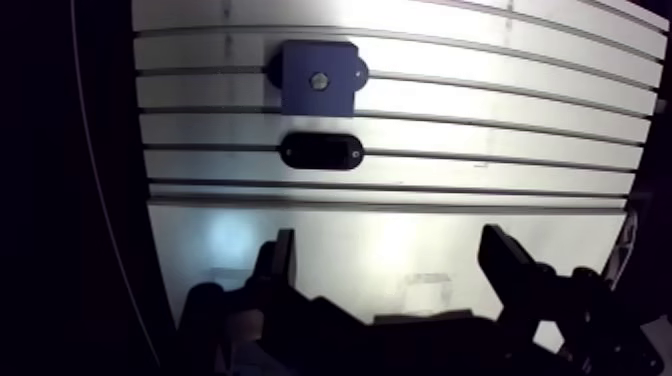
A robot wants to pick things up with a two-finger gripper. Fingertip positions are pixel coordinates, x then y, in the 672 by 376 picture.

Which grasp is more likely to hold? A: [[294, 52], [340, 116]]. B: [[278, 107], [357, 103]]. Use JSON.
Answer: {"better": "B", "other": "finger_hits_object"}

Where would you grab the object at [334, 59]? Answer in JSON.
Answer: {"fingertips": [[277, 74], [360, 78]]}

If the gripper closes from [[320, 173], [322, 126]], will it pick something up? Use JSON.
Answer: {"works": true}

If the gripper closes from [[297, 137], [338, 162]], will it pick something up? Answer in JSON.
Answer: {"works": false, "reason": "too_narrow"}

